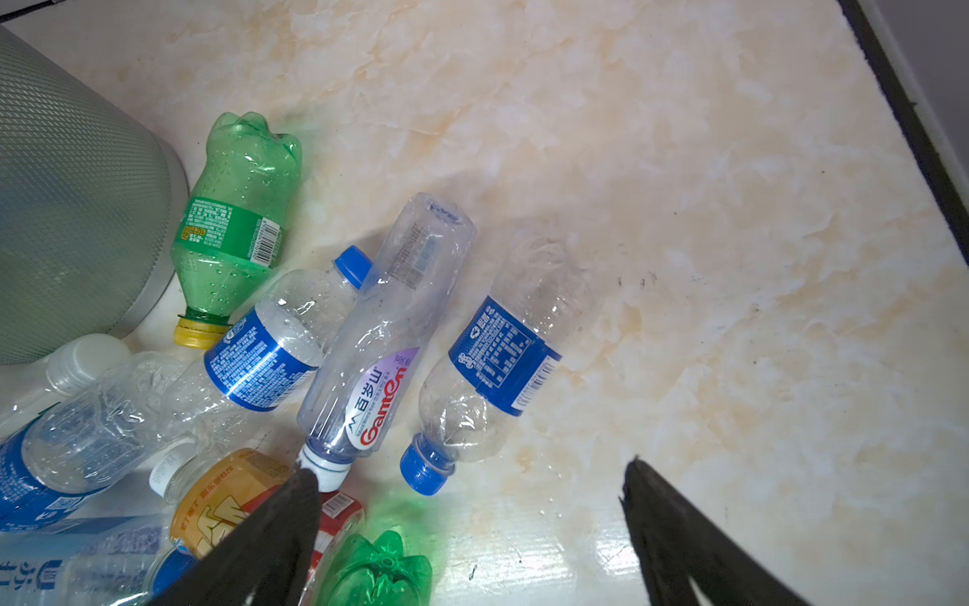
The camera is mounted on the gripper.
Suppose the frame gets spun around a half turn. Would the blue-capped bottle at pixel 482,384 then be to the left or right of the green bottle at pixel 227,245? -> left
Looking at the front of a transparency of this image, is the blue-capped bottle at pixel 482,384 on the left or right of the green bottle at pixel 227,245? -> right
In a coordinate system for this image where y increases upward, would the green bottle at pixel 227,245 get a higher y value than the blue-capped bottle at pixel 482,384? -> yes
